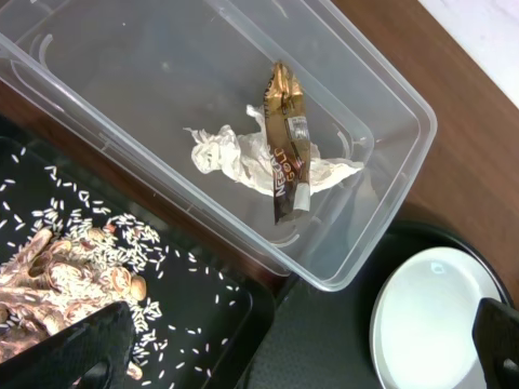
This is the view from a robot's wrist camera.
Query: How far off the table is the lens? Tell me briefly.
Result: The camera is at 32.8 cm.
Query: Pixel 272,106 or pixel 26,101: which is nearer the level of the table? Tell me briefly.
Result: Pixel 26,101 is lower.
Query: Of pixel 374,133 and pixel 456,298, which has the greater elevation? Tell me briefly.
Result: Pixel 374,133 is higher.
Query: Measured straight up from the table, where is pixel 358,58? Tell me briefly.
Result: It's 8.7 cm up.
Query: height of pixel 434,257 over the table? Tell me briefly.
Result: It's 1.9 cm up.
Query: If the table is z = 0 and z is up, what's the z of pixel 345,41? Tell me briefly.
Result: It's 8.7 cm up.
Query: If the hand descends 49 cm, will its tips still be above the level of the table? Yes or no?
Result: No
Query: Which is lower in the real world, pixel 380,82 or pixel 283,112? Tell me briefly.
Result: It's pixel 283,112.
